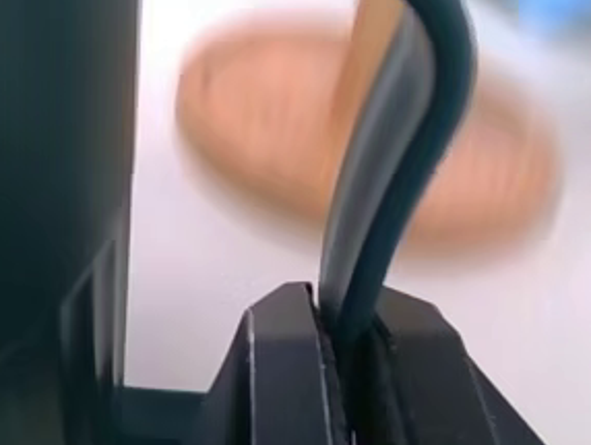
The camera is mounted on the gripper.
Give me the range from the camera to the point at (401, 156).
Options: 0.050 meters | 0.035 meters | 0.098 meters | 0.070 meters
0.070 meters
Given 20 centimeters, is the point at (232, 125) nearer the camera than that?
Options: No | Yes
No
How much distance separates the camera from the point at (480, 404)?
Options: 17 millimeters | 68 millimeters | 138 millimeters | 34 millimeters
68 millimeters
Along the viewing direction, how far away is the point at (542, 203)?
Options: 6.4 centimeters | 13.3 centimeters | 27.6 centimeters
27.6 centimeters
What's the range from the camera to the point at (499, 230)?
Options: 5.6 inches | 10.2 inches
10.2 inches
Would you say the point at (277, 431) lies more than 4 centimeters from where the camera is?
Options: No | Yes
Yes
